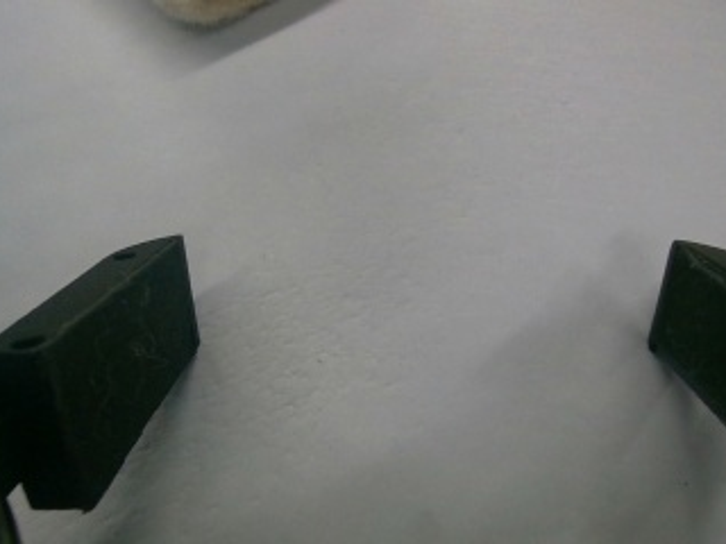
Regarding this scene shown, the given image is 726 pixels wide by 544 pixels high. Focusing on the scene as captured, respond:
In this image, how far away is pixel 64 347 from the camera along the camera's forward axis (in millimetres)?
60

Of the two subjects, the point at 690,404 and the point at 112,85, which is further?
the point at 112,85

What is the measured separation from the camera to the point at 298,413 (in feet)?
0.307

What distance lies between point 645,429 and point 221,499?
3.13 inches

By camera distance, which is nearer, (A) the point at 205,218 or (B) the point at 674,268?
(B) the point at 674,268

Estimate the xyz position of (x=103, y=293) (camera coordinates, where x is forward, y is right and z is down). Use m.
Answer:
(0.068, -0.035, 0.003)

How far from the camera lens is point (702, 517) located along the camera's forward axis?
84 millimetres

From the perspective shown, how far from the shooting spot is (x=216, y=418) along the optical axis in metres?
0.094

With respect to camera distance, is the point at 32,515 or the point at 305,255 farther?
the point at 305,255

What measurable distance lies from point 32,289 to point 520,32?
0.135 metres

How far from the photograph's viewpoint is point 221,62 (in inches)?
5.16

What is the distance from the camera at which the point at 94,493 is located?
64mm

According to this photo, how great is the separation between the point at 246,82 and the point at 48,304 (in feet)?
0.268

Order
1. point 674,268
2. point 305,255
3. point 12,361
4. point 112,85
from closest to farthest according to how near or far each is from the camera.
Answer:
1. point 12,361
2. point 674,268
3. point 305,255
4. point 112,85

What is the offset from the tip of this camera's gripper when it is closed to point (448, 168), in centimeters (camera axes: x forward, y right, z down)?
(0.5, 0.4, -2.7)

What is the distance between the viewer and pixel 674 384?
94 millimetres

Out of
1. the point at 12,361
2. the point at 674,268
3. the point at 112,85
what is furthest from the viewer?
the point at 112,85

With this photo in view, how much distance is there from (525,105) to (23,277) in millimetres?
122

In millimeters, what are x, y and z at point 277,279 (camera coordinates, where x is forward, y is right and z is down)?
(105, -18, 2)

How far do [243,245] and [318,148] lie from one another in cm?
3.0

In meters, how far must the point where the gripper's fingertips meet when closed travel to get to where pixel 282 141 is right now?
0.050

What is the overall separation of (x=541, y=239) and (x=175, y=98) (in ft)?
0.314

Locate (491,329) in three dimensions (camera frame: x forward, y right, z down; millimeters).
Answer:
(99, 26, 12)

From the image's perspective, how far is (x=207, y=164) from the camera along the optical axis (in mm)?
118

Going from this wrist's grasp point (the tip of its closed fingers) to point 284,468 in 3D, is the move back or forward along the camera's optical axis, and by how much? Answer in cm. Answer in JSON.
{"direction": "back", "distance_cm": 2.1}

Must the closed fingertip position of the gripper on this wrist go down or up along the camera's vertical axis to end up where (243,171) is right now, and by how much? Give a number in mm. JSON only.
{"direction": "up", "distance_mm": 26}

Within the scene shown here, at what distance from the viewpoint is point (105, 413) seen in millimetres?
67
